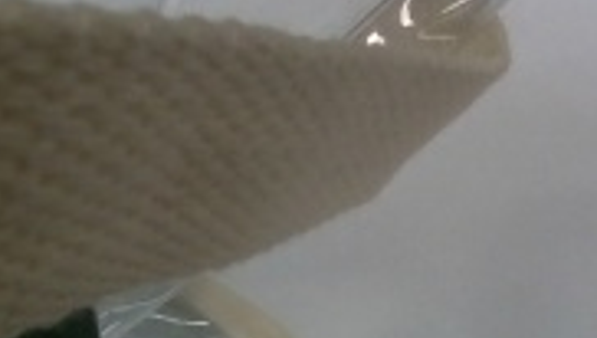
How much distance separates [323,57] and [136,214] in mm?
19

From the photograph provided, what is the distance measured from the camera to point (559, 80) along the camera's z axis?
31.1cm

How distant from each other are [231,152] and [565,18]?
13.78 inches

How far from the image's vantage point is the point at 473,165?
254mm

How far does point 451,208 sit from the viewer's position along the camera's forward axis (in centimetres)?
23.3

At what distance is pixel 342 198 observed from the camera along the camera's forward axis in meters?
0.082

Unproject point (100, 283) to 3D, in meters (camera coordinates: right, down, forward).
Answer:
(-0.014, 0.008, 0.052)

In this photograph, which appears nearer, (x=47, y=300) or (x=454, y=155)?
(x=47, y=300)

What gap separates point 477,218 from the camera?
0.231 m

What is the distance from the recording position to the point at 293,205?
72 mm

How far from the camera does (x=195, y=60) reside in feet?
0.143

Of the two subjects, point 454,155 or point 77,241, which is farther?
point 454,155

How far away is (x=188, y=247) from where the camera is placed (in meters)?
0.062

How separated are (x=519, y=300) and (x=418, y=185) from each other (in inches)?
2.18

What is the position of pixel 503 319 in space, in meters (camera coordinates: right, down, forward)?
(0.059, 0.043, 0.197)

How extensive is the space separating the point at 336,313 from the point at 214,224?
13.8 centimetres

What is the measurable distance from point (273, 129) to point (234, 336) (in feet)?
0.411

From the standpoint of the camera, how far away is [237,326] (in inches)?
6.98

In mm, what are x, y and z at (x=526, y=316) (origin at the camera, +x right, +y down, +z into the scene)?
(66, 43, 199)

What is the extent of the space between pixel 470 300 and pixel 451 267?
1.3cm
